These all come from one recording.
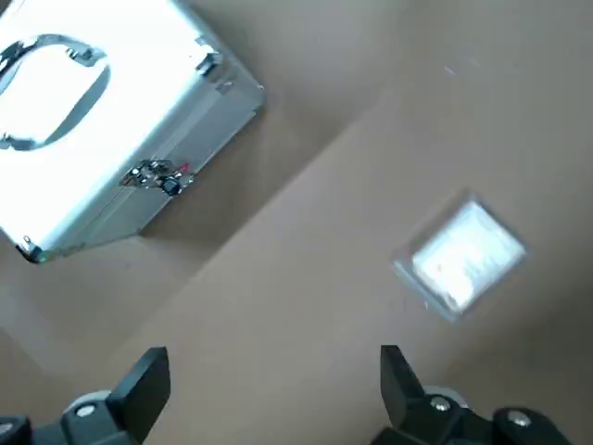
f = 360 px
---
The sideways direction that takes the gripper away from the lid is right.
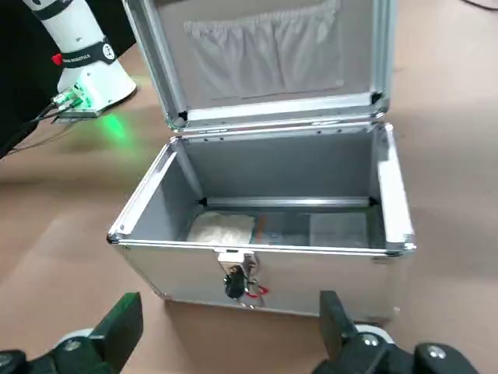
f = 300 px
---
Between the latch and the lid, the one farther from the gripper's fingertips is the lid.
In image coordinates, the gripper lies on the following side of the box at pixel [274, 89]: left.
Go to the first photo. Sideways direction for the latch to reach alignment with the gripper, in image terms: right.
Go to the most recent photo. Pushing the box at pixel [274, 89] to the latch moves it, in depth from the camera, closer
